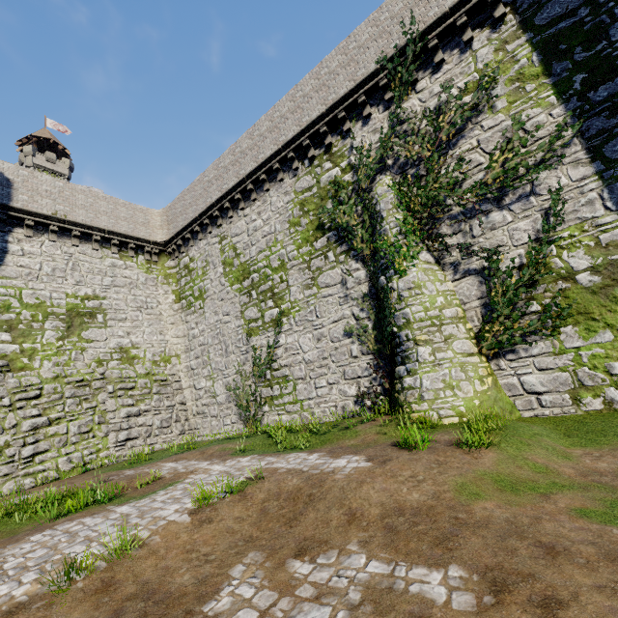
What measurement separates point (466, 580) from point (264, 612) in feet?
7.93

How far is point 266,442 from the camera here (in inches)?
472

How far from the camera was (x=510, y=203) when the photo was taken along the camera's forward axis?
32.2ft

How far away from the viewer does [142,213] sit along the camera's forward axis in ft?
68.5

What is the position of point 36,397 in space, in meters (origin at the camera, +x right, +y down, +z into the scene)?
(-12.18, 3.95, 13.80)

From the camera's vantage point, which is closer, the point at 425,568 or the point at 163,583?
the point at 425,568

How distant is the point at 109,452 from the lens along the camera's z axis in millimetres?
14812

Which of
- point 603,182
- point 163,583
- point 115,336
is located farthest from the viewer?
point 115,336

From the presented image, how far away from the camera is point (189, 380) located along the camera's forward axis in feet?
63.4

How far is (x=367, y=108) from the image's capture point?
13.0 m

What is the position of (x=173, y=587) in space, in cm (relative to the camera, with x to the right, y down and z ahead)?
(-199, 409, 454)

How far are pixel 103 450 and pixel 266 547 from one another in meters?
13.4

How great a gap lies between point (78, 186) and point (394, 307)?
63.5 ft

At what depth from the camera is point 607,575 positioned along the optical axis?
3.29m

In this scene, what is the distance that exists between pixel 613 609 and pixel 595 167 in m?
10.3

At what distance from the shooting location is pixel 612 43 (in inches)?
339

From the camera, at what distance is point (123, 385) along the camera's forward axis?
16.5 metres

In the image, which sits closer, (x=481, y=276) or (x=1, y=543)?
(x=1, y=543)

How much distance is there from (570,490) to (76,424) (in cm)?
1794

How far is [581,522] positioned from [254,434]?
11.8m

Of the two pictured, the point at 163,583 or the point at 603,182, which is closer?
the point at 163,583

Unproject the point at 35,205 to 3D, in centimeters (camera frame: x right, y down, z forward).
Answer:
(-1423, -540, 1606)

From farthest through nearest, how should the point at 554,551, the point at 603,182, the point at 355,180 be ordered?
the point at 355,180 > the point at 603,182 > the point at 554,551
